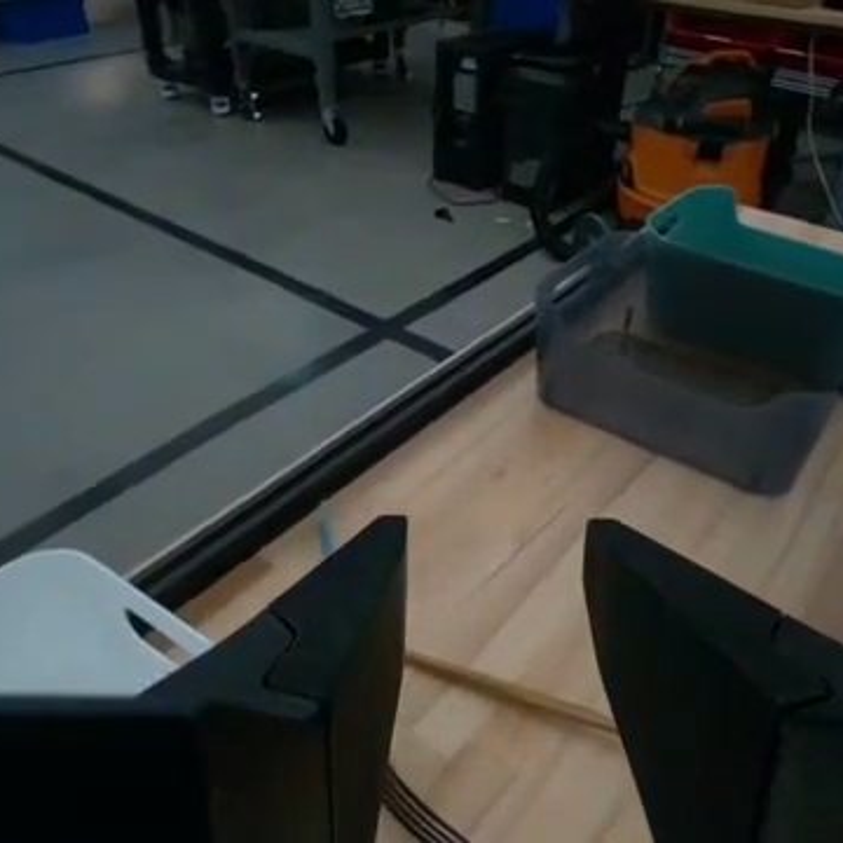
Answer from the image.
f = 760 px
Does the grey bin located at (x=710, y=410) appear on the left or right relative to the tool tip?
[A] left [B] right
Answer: B
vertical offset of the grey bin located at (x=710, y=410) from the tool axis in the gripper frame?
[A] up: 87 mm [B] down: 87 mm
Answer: B
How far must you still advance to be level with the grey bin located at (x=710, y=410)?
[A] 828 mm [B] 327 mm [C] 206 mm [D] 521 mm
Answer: B
